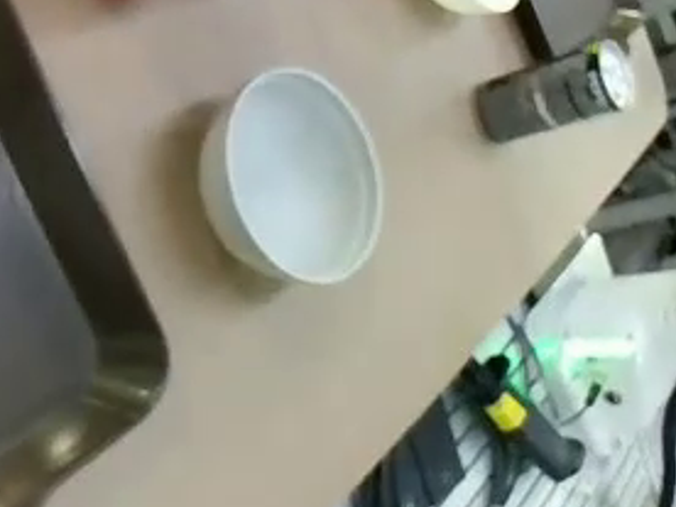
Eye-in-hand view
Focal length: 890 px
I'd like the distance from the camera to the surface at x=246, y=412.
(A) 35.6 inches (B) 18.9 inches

(B) 18.9 inches

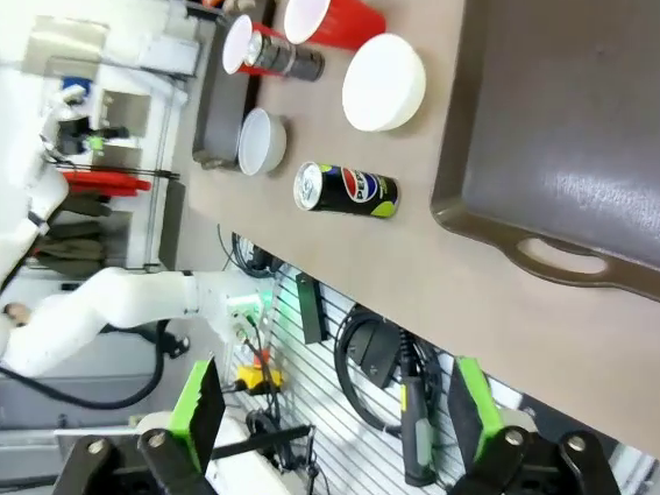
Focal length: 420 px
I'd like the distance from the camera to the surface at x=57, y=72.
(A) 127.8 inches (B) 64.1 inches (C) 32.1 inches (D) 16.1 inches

(A) 127.8 inches

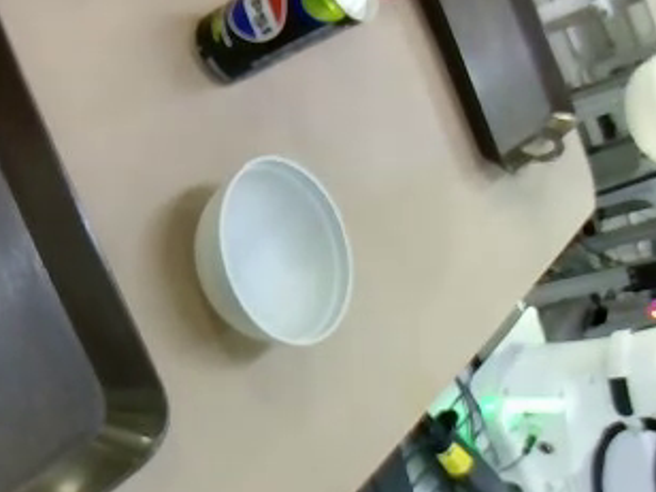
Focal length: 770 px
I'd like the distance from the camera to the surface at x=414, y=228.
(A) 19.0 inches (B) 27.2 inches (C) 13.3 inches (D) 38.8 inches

(B) 27.2 inches

